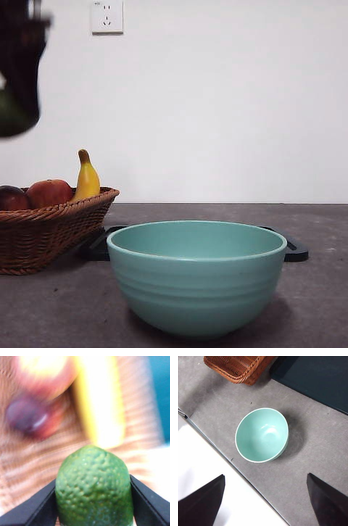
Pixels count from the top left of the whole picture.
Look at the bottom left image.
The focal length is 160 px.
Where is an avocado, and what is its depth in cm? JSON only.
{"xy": [93, 487], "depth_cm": 8.6}
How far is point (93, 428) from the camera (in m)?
0.235
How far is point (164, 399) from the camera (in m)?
0.299
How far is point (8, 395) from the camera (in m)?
0.241
